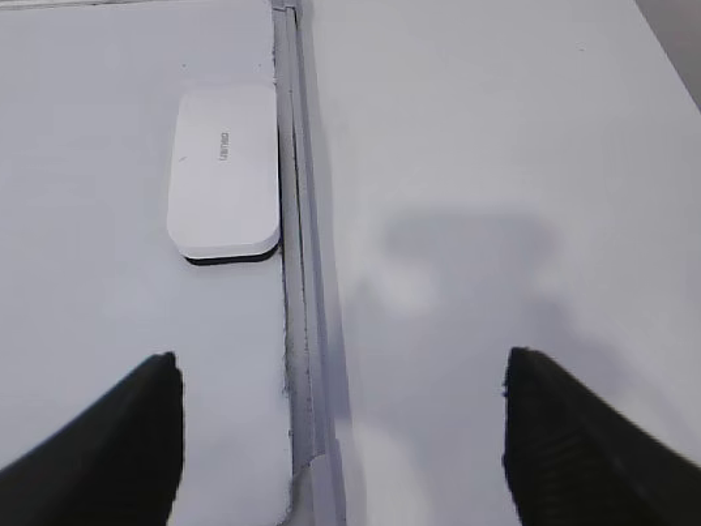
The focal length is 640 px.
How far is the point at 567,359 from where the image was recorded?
0.333 m

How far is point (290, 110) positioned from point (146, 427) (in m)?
0.361

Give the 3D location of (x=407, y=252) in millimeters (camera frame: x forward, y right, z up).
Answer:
(372, 33, 6)

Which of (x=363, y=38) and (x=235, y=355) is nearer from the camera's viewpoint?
(x=235, y=355)

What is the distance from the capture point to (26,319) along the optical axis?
13.39 inches

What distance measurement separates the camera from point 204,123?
1.262 ft

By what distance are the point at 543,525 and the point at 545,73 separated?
42.1 cm

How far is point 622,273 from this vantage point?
36.5 cm

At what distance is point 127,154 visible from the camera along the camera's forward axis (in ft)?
1.351

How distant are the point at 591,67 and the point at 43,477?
0.478 metres

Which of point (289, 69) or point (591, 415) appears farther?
point (289, 69)

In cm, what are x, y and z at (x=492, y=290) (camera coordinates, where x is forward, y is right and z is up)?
(35.8, 7.9, -1.5)

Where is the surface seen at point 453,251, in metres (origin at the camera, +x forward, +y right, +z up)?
(0.373, 0.060, 0.007)

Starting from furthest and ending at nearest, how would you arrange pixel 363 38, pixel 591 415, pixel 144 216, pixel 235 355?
pixel 363 38, pixel 144 216, pixel 235 355, pixel 591 415

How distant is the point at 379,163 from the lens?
1.357 ft

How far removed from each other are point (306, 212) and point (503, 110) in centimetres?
16.6

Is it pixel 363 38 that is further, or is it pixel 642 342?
pixel 363 38

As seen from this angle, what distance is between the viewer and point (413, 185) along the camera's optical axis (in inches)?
15.86

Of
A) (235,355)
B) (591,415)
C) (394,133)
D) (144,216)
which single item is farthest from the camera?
(394,133)

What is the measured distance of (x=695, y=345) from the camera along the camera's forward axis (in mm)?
339

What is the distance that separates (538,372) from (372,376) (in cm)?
22.5

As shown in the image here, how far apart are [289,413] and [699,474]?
9.64 inches

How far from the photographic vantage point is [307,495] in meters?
0.283
